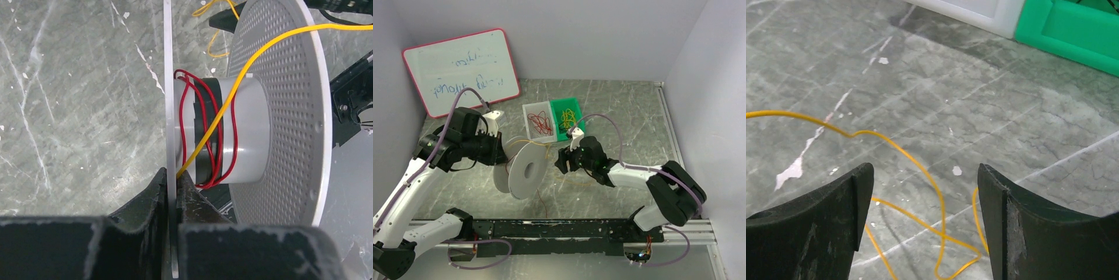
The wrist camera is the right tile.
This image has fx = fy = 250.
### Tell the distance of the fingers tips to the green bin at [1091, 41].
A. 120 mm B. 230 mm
A

